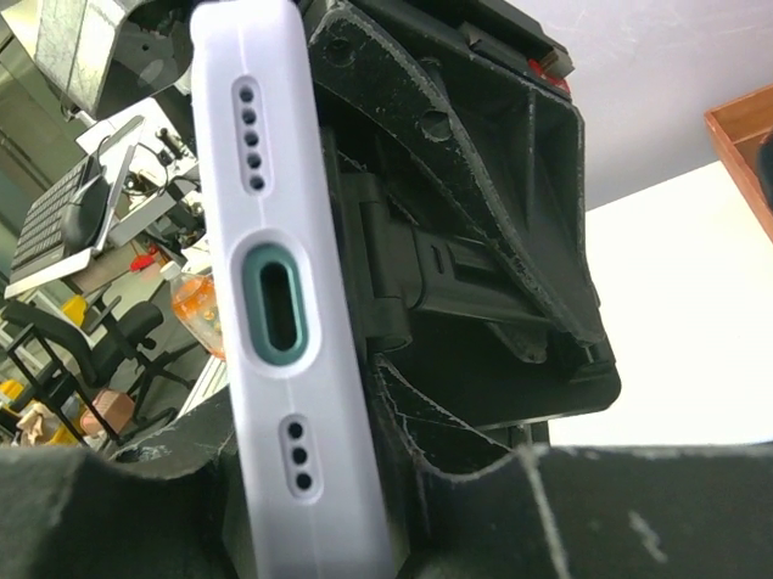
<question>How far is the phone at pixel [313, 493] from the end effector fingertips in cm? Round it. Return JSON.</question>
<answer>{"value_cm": 8}</answer>
